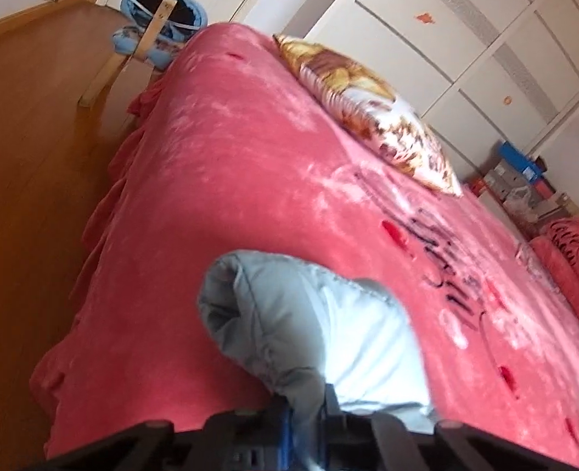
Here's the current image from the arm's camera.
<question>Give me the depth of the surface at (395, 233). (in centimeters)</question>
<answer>Around 45.5 centimeters</answer>
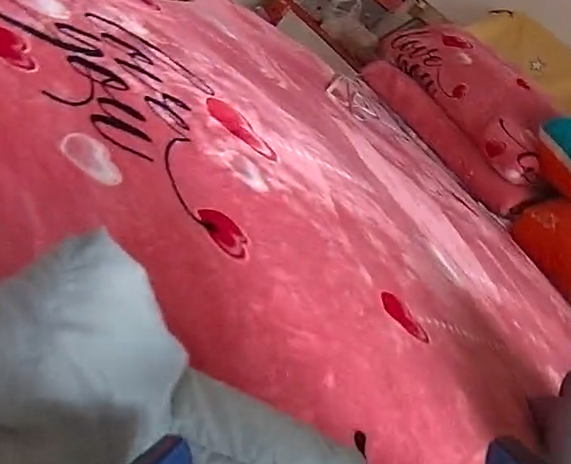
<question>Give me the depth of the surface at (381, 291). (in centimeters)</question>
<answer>Around 53.5 centimeters</answer>
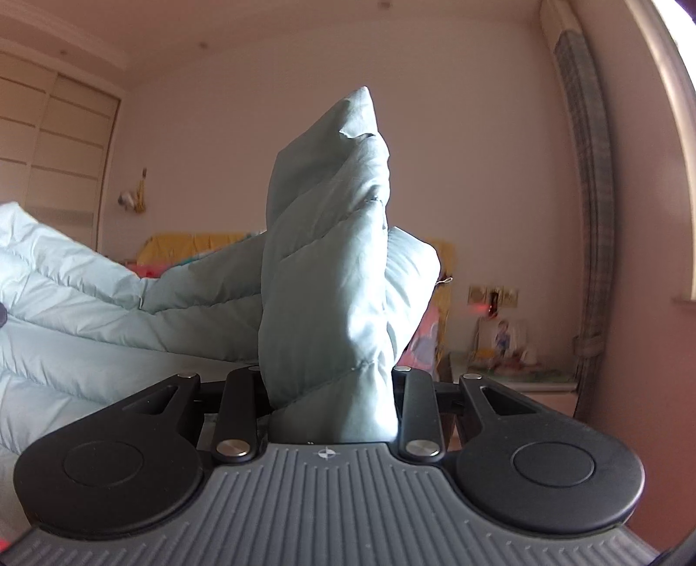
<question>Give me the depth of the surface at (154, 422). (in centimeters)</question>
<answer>Around 6.0 centimeters</answer>
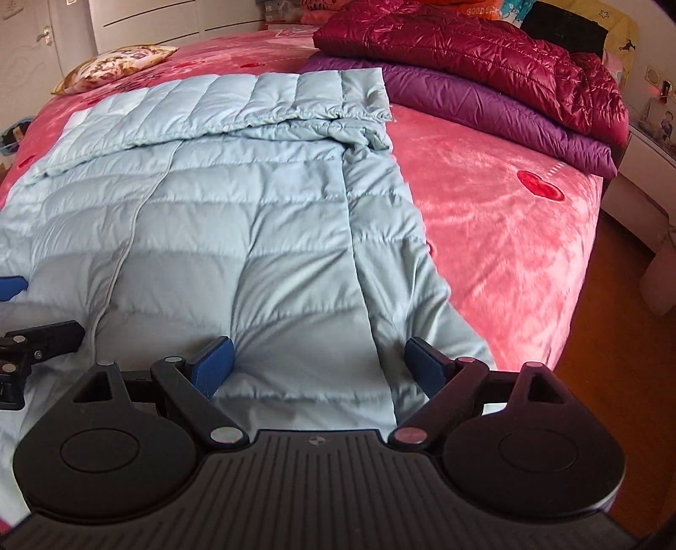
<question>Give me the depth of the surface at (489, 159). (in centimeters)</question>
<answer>Around 30.5 centimeters</answer>
